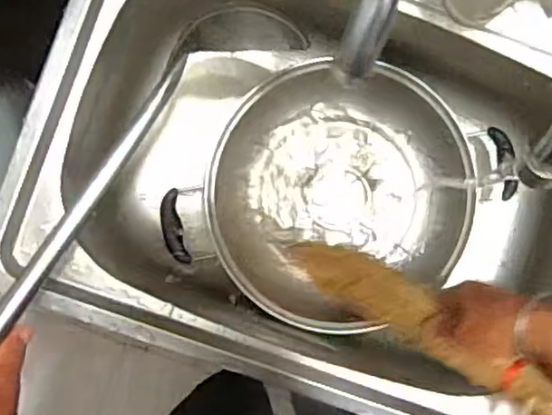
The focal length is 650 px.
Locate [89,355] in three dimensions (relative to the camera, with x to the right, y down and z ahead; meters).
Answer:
(-0.353, 0.281, 1.286)

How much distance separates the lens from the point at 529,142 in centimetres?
61.1

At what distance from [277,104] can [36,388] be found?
33.02 inches

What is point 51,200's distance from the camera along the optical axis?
0.580m

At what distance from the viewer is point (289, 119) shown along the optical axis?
718 mm

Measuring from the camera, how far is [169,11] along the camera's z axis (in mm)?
617

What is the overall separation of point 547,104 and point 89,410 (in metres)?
1.035

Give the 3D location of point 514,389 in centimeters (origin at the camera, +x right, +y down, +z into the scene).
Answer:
(17.4, 13.3, 46.4)

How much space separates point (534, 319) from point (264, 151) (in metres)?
0.367

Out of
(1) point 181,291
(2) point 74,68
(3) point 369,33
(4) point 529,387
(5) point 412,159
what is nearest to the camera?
(3) point 369,33

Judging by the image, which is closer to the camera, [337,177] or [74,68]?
[74,68]

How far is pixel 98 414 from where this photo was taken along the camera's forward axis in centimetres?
128.2

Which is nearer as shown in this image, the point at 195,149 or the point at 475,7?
the point at 475,7

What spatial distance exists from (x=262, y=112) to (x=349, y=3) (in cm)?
17.4

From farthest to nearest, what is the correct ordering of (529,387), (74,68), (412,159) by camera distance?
(412,159) > (74,68) > (529,387)

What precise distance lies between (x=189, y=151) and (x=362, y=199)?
19.5cm

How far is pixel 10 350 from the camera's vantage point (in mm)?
477

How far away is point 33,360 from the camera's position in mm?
1260

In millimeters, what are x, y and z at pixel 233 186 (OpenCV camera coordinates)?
(-45, -23, 715)

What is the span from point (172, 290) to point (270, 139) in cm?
20.1

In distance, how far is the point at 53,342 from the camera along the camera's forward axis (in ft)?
4.177

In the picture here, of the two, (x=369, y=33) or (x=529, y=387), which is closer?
(x=369, y=33)

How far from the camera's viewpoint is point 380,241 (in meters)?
0.716
